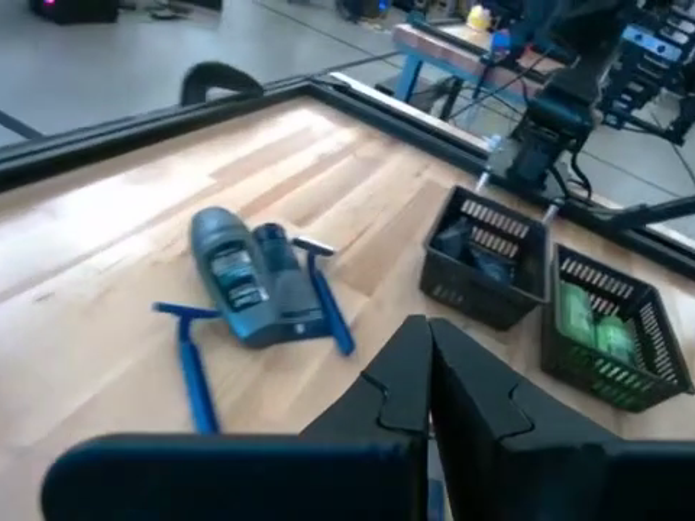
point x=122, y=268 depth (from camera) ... 34 centimetres
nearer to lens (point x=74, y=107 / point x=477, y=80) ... point x=477, y=80
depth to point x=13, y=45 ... 266 centimetres
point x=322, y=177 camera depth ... 54 centimetres
